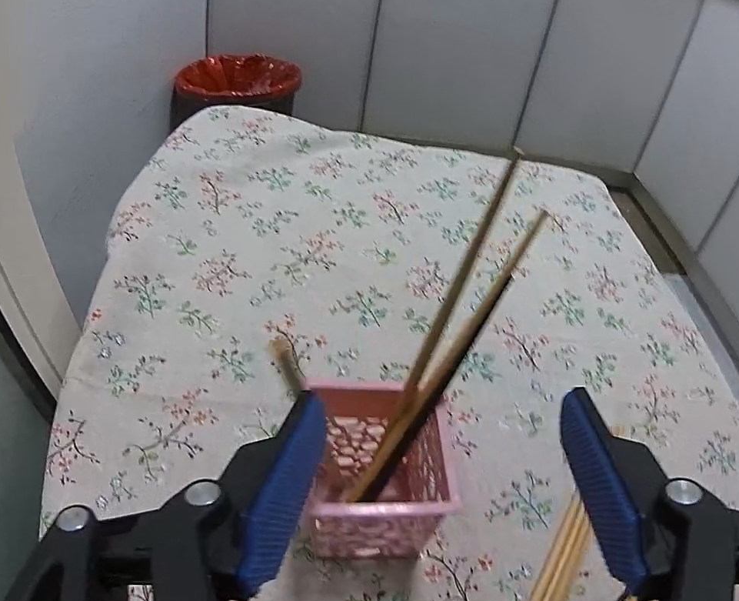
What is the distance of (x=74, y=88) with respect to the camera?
48.5 centimetres

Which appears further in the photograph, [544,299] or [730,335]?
[730,335]

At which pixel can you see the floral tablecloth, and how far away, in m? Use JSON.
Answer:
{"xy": [331, 252], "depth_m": 0.468}

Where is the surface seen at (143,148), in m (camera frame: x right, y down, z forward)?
(-0.413, -0.260, 0.749)

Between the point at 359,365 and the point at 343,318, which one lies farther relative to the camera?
the point at 343,318

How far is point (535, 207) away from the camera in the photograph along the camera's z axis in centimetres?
56.3

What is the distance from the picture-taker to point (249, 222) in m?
0.48

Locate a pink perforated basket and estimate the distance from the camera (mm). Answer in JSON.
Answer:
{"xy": [381, 471], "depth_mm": 253}

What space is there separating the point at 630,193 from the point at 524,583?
1.32 meters

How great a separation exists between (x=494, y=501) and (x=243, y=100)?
75.4 cm

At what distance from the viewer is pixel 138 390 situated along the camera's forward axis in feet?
1.10

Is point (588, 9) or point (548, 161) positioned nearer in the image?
point (588, 9)

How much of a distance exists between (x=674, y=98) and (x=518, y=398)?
3.639 ft

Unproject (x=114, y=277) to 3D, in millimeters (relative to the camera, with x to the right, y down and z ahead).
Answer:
(-228, -18, 377)

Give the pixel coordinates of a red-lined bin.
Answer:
[238, 82]

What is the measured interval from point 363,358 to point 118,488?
0.724 feet

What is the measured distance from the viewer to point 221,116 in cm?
57.2

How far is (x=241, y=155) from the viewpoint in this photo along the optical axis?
0.54 m

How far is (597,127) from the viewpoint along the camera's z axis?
1.12 m

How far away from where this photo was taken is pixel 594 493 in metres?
0.08
